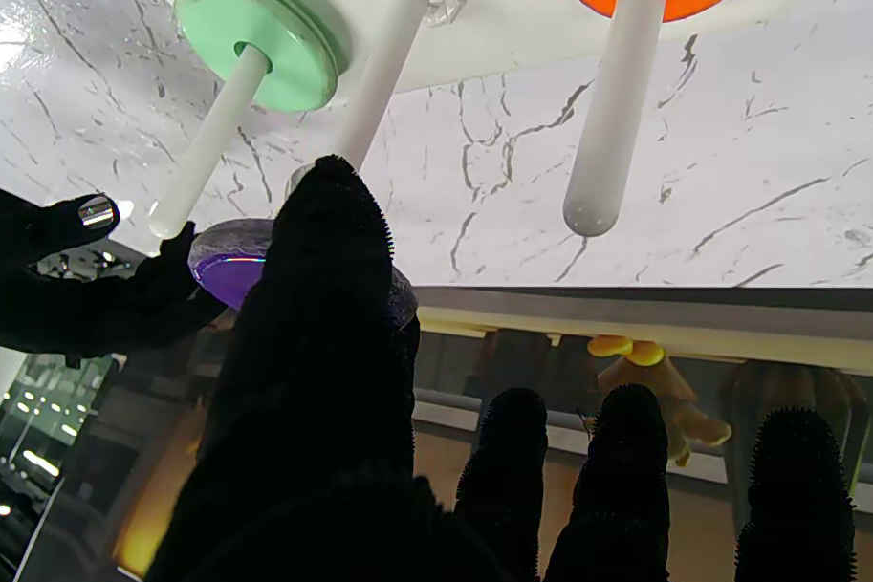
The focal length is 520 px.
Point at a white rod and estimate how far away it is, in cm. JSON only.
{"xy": [211, 141], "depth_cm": 17.8}
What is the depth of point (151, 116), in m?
0.363
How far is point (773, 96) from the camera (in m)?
0.205
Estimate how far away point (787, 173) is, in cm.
24.3
